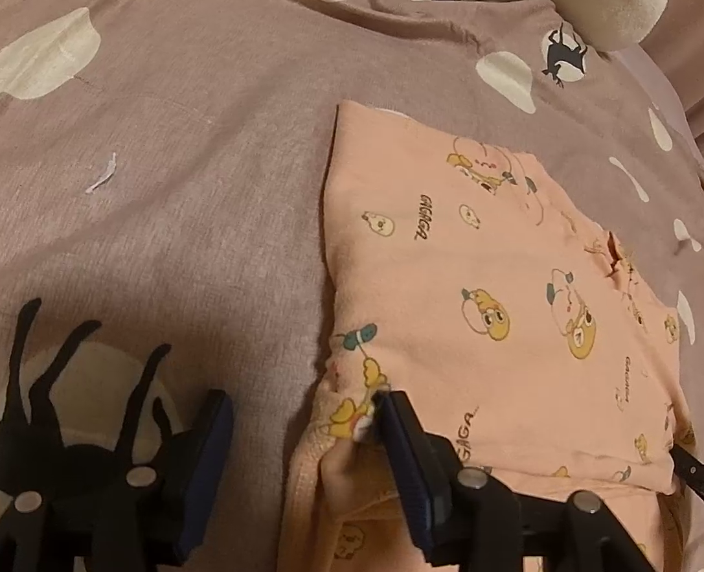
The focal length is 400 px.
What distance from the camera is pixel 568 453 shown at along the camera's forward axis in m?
0.146

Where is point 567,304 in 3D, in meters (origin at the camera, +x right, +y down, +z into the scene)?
(0.113, 0.008, 0.187)

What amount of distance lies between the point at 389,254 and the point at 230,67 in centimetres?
11.8

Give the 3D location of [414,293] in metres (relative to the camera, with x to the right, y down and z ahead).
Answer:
(0.021, 0.003, 0.133)

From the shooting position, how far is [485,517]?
6.3 cm

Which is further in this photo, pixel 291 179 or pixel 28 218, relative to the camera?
pixel 291 179

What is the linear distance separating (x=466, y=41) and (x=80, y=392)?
0.344 m

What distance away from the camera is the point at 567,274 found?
7.83 inches

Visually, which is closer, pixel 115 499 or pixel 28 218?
pixel 115 499

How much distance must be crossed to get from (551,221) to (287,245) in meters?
0.167

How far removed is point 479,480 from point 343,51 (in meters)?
0.228

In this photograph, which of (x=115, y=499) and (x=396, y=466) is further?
(x=396, y=466)

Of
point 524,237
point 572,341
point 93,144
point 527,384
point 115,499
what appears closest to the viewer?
point 115,499

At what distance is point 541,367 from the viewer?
0.512 feet

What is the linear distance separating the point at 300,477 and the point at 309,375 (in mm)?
33

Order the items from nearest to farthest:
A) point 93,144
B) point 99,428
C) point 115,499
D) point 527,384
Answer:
point 115,499 < point 99,428 < point 93,144 < point 527,384

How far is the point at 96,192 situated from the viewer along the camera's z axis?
112mm

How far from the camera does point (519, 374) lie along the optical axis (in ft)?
0.480

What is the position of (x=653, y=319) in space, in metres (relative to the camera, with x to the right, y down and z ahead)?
(0.245, 0.023, 0.252)

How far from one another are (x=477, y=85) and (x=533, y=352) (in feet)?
0.704

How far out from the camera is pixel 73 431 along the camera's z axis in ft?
0.275

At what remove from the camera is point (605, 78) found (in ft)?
1.244

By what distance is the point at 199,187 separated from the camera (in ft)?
0.428
